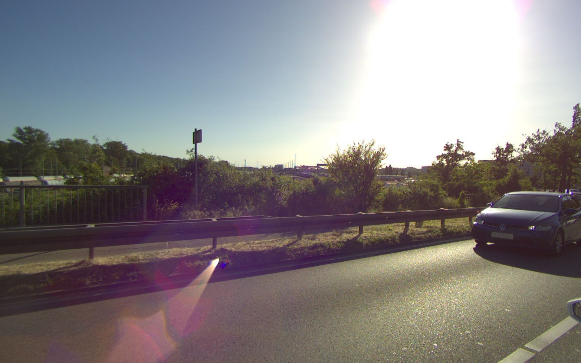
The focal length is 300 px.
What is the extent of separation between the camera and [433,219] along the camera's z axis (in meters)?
10.6

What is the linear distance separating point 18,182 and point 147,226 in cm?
376

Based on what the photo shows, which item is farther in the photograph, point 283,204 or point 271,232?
point 283,204

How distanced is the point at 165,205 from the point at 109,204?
1.34 m

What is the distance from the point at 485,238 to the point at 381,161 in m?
6.66

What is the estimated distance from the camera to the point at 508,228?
24.5ft

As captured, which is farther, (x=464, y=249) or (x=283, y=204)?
(x=283, y=204)

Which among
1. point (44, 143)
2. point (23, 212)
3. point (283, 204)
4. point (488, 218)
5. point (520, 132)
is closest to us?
point (23, 212)

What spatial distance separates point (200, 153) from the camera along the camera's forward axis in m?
9.85

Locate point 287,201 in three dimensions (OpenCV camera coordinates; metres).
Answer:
(-0.17, 0.59, 10.28)

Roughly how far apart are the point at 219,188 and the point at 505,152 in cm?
3873

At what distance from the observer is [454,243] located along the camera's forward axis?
7398 millimetres

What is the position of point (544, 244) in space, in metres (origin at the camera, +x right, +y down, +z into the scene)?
(6.48, 1.50, 7.68)

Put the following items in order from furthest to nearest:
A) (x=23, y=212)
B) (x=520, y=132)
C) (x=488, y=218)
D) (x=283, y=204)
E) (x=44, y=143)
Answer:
(x=520, y=132)
(x=44, y=143)
(x=283, y=204)
(x=488, y=218)
(x=23, y=212)

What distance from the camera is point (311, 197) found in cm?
1197

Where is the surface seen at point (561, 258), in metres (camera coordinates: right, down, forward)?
(5.63, 1.51, 6.24)

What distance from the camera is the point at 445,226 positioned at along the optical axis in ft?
30.8

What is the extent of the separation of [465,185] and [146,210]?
22543 millimetres

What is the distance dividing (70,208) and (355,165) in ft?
33.1

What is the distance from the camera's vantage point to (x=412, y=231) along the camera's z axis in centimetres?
826

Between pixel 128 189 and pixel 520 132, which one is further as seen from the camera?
pixel 520 132

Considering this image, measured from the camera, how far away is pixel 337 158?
1276 centimetres

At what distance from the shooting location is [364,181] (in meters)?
13.1
